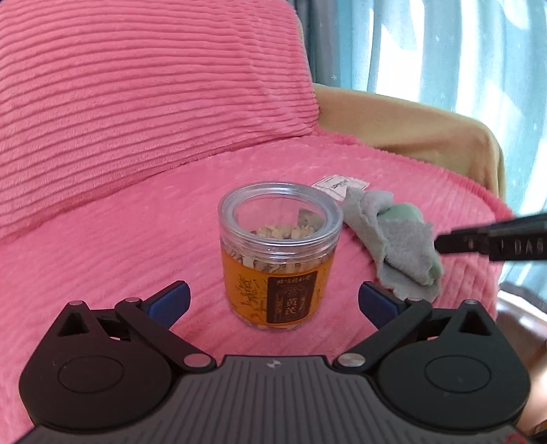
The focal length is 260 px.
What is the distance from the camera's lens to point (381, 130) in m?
0.594

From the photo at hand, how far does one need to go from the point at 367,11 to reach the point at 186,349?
0.870m

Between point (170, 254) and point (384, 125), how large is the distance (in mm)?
585

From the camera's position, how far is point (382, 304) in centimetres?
10.3

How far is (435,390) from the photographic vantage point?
0.135ft

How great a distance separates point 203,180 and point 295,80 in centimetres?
39.9

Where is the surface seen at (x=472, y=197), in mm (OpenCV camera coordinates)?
(396, -49, 403)

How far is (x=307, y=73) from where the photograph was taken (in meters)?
0.618

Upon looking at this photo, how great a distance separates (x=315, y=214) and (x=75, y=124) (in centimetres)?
34.6

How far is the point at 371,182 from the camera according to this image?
0.407 m

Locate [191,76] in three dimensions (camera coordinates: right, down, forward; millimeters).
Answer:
(-141, -251, 380)

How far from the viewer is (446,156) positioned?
50.5 centimetres

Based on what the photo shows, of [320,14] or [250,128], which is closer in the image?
[250,128]

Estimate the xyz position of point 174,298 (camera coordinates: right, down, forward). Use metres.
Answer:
(-0.046, 0.036, 0.111)

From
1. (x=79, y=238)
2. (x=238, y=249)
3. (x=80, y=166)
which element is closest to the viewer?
(x=238, y=249)

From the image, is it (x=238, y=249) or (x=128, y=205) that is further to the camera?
(x=128, y=205)

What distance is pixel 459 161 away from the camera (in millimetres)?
487

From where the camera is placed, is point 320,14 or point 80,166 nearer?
point 80,166

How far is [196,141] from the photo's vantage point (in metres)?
0.432

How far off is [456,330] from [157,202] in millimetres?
347

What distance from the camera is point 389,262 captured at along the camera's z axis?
0.720 ft

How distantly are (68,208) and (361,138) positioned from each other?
671 millimetres

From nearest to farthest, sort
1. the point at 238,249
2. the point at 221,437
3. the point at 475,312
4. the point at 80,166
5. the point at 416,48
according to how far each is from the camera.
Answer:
the point at 221,437 < the point at 475,312 < the point at 238,249 < the point at 80,166 < the point at 416,48
